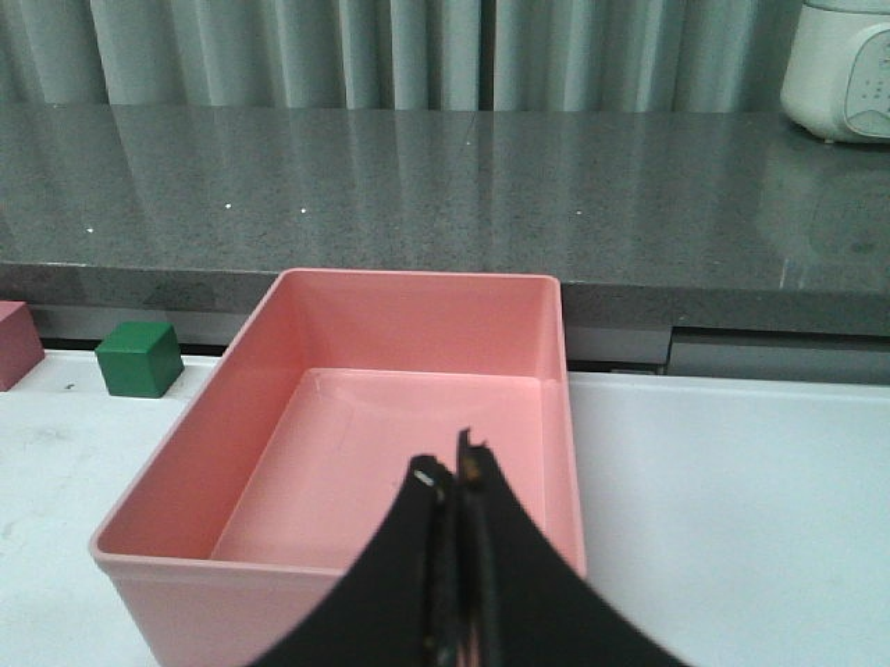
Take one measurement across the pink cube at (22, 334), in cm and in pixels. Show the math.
Physical size ≈ 7.0 cm
Edges: (22, 302), (22, 377)
Size in the image = 377 - 302 = 75 px
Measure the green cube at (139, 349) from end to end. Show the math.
Physical size ≈ 6.6 cm
Edges: (139, 323), (139, 396)
Size in the image = 396 - 323 = 73 px
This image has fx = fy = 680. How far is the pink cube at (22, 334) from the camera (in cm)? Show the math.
Depth = focal length · physical size / size in the image = 680 · 7.0 / 75 = 63.5 cm
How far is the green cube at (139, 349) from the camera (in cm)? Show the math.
Depth = focal length · physical size / size in the image = 680 · 6.6 / 73 = 61.5 cm
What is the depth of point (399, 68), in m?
1.146
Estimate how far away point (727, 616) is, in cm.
41.2
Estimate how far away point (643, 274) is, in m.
0.600
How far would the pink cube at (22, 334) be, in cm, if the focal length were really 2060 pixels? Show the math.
Depth = focal length · physical size / size in the image = 2060 · 7.0 / 75 = 192.3 cm
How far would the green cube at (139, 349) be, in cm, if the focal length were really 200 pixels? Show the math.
Depth = focal length · physical size / size in the image = 200 · 6.6 / 73 = 18.1 cm
